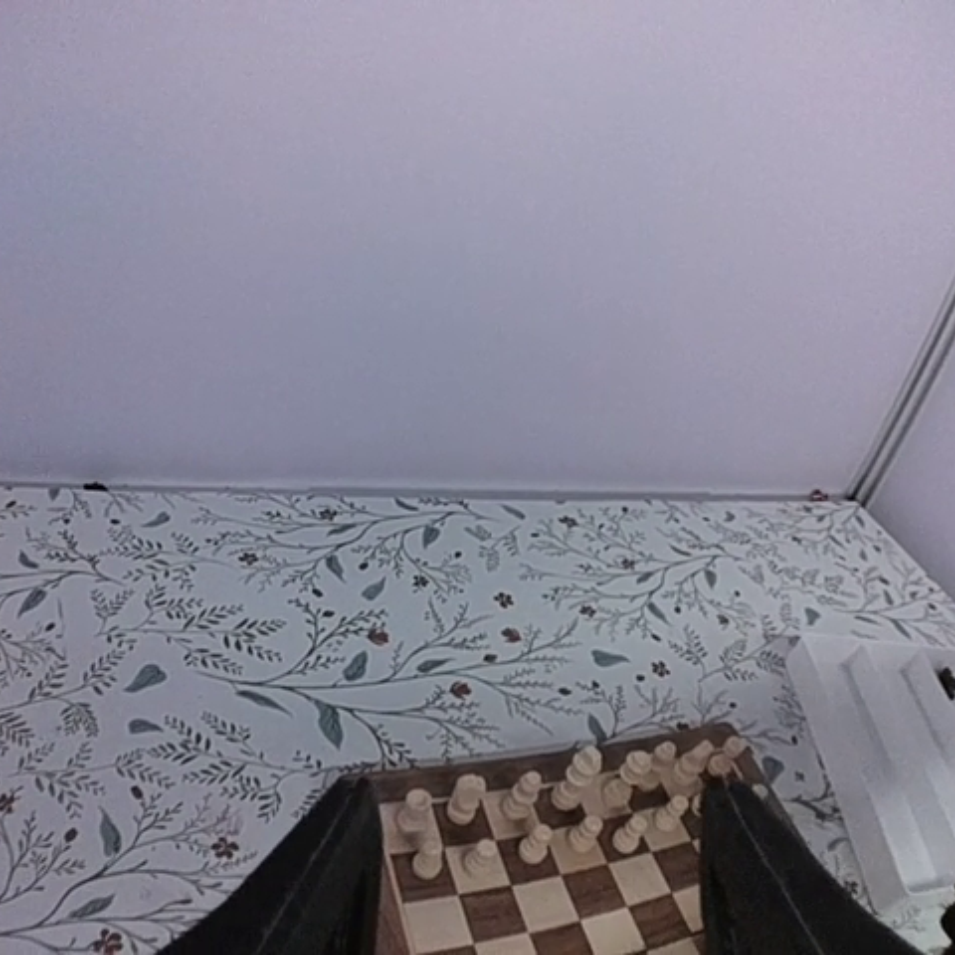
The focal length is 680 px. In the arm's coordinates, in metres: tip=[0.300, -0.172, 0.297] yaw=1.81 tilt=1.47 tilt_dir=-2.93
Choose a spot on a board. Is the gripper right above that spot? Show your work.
Board: pixel (603, 900)
Where the gripper would land: below the picture
Gap right in the picture ~ 0.117 m
Gap up in the picture ~ 0.103 m
Picture right, in the arm's axes = (cos(yaw), sin(yaw)) = (cos(1.81), sin(1.81)) = (-0.237, 0.972)
Picture up, in the arm's axes = (-sin(yaw), cos(yaw)) = (-0.972, -0.237)
Move = gap right * picture right + gap up * picture up = 0.117 * (-0.237, 0.972) + 0.103 * (-0.972, -0.237) = (-0.128, 0.089) m
New position = tip + move = (0.300, -0.172) + (-0.128, 0.089) = (0.172, -0.083) m
Length of the move = sqrt((-0.128)**2 + 0.089**2) = 0.156 m
Lined up (within 0.02 m)? 0.156 >= 0.02, so no
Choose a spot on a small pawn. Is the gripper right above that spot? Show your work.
Small pawn: pixel (532, 850)
Where the gripper would land: below the picture
Gap right in the picture ~ 0.072 m
Gap up in the picture ~ 0.128 m
Picture right, in the arm's axes = (cos(yaw), sin(yaw)) = (cos(1.81), sin(1.81)) = (-0.237, 0.972)
Picture up, in the arm's axes = (-sin(yaw), cos(yaw)) = (-0.972, -0.237)
Move = gap right * picture right + gap up * picture up = 0.072 * (-0.237, 0.972) + 0.128 * (-0.972, -0.237) = (-0.141, 0.040) m
New position = tip + move = (0.300, -0.172) + (-0.141, 0.040) = (0.159, -0.132) m
Length of the move = sqrt((-0.141)**2 + 0.040**2) = 0.147 m
Lined up (within 0.02 m)? 0.147 >= 0.02, so no
